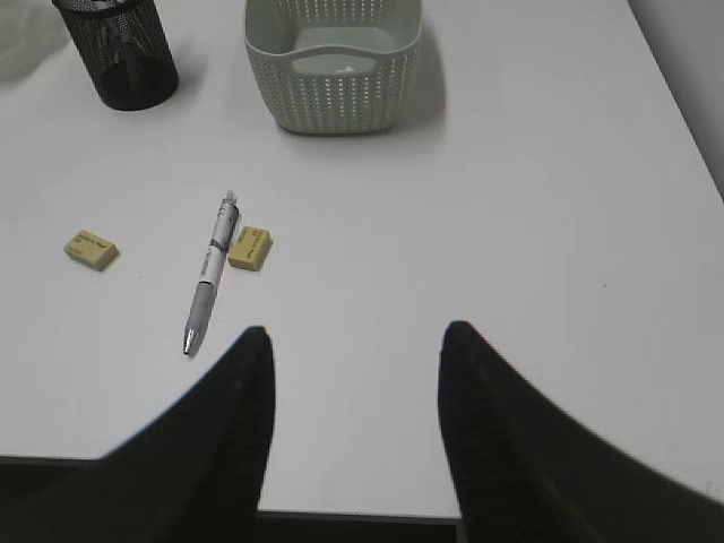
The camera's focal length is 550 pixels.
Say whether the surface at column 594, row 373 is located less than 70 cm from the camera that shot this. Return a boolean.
True
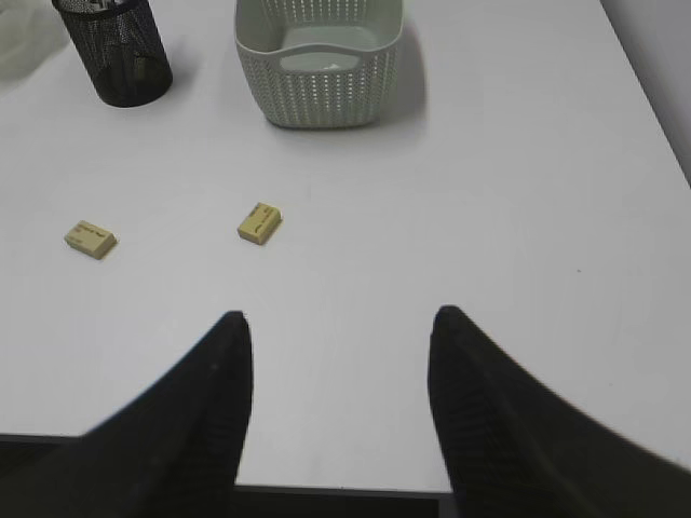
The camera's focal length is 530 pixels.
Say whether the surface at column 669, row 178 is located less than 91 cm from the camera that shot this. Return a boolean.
True
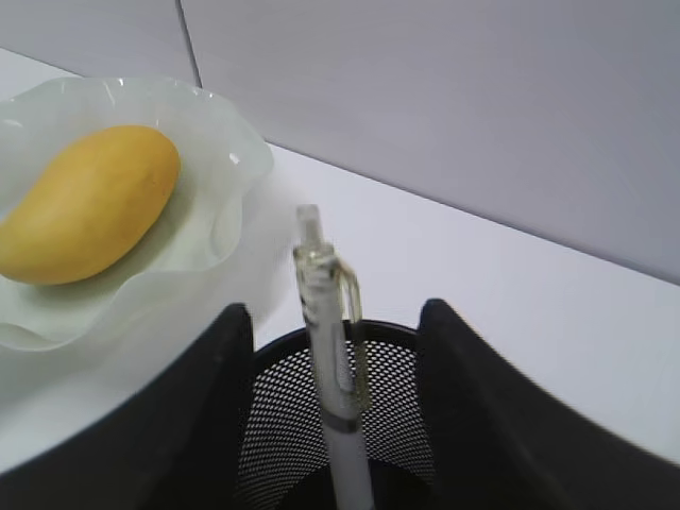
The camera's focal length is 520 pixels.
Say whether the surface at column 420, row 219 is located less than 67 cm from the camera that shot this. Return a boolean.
True
